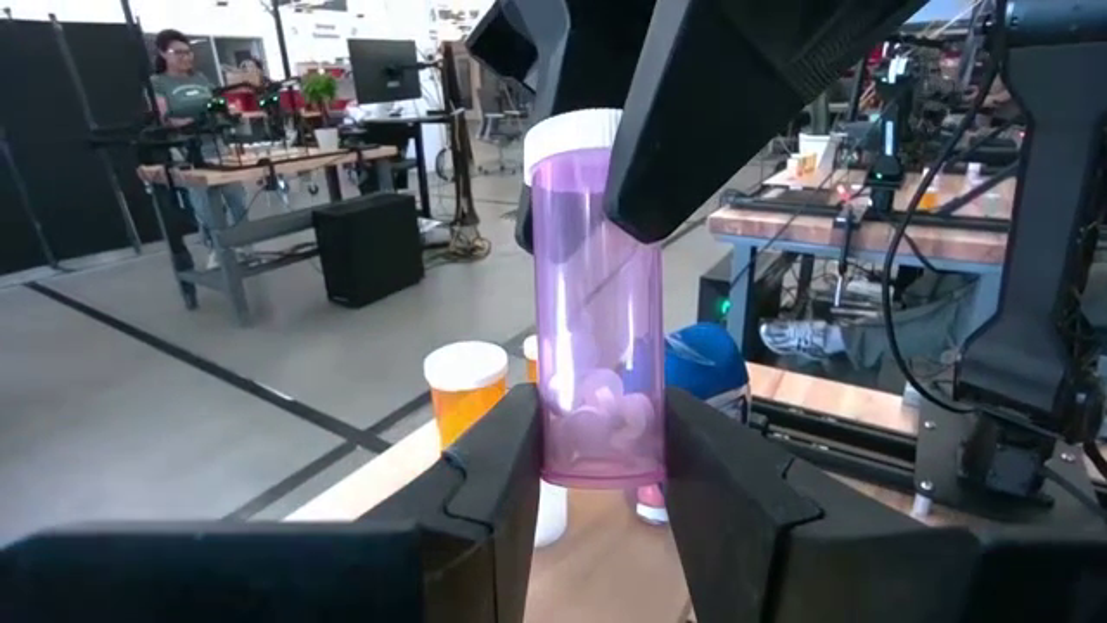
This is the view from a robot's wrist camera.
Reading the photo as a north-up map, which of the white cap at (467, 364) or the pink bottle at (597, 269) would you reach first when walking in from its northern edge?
The pink bottle.
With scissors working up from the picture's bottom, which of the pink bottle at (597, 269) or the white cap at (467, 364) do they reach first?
The white cap.
